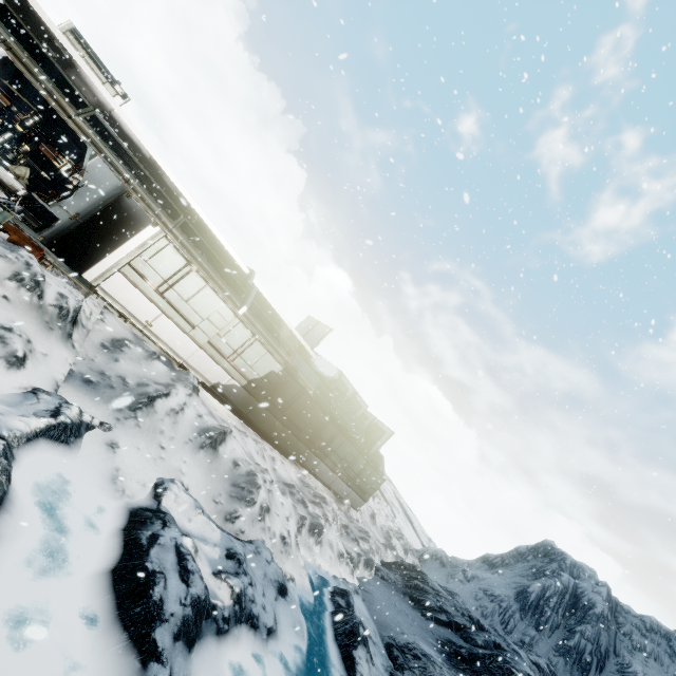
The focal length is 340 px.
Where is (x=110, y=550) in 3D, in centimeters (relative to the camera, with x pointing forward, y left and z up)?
(487, 328, -306)

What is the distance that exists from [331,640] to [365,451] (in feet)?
38.9

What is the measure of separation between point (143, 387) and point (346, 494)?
1465 centimetres

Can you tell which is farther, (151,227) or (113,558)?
(151,227)

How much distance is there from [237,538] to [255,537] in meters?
0.81

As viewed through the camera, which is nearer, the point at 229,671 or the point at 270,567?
the point at 229,671

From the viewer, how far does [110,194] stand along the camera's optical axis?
977cm

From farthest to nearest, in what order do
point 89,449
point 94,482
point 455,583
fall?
point 455,583
point 89,449
point 94,482

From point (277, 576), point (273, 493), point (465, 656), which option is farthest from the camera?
point (465, 656)

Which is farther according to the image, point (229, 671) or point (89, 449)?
point (89, 449)

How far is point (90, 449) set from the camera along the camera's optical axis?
6184 millimetres

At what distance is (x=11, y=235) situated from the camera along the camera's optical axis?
7.90 meters

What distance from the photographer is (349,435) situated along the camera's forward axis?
18.6 metres

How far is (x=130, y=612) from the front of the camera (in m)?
4.14

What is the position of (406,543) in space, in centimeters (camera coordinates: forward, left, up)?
(2772, -559, -1685)

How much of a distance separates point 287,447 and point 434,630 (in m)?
9.54

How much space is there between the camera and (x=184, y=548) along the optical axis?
18.2ft

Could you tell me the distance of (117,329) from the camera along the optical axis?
10.2 metres

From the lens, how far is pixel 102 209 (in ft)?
32.7

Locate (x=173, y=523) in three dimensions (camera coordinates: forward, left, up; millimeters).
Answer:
(5984, 2908, -3282)

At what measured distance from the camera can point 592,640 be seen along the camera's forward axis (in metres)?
23.8

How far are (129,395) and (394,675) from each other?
10250mm

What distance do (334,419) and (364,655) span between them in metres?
10.0
